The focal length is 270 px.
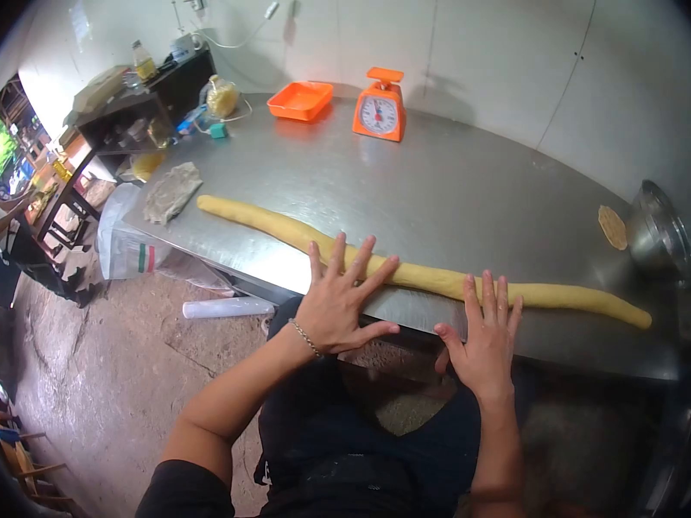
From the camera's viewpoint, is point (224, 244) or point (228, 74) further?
point (228, 74)

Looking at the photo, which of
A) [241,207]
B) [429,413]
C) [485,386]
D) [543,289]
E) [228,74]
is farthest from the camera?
[228,74]

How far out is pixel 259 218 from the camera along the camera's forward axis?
0.463 metres

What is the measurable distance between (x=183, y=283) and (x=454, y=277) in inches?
56.00

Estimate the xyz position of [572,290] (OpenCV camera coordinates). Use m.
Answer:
(0.431, 0.060, 0.366)

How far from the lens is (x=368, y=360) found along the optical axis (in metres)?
1.081

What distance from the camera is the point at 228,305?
116.5cm

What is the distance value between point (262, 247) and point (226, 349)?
0.891 meters

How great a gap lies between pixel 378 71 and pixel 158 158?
1.130 metres

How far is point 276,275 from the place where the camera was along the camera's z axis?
1.480ft

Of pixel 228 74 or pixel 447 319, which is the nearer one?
pixel 447 319

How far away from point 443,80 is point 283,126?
46.3 cm

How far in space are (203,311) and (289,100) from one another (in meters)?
1.016

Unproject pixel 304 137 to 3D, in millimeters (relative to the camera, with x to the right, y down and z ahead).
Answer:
(-109, -319, 643)

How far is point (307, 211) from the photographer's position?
0.506 metres

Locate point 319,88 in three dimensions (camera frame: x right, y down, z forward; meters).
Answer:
(-0.079, -0.491, 0.648)

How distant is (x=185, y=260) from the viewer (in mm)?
825

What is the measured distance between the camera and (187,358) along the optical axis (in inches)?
42.96

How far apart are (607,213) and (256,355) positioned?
93.8cm

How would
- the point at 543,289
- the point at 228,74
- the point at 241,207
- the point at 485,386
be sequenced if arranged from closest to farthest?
the point at 485,386 → the point at 543,289 → the point at 241,207 → the point at 228,74

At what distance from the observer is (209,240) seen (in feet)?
1.632

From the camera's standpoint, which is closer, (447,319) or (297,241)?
(447,319)

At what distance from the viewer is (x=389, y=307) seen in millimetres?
416
